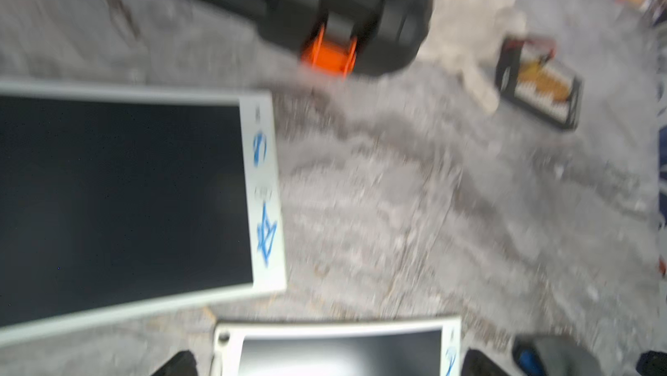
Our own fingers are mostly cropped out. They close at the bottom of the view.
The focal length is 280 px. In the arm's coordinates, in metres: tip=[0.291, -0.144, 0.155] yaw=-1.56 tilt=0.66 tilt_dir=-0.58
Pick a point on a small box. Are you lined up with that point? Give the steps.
Small box: pixel (538, 88)
Where the gripper would land if lowered vertically: (261, 290)
Offset right in the image ≈ 0.362 m
Offset up in the image ≈ 0.226 m
Image right, in the arm's axes = (cos(yaw), sin(yaw)) = (cos(-1.56), sin(-1.56)) = (0.011, -1.000)
Image up, in the arm's axes = (-sin(yaw), cos(yaw)) = (1.000, 0.011)
Move = offset right * image right + offset up * image up = 0.362 * (0.011, -1.000) + 0.226 * (1.000, 0.011) = (0.230, -0.360) m
Target = tip + move = (0.291, -0.144) + (0.230, -0.360) = (0.521, -0.504) m
Distance to move = sqrt(0.230^2 + (-0.360)^2) = 0.427 m
Lined up (within 0.02 m)? 0.427 >= 0.02, so no
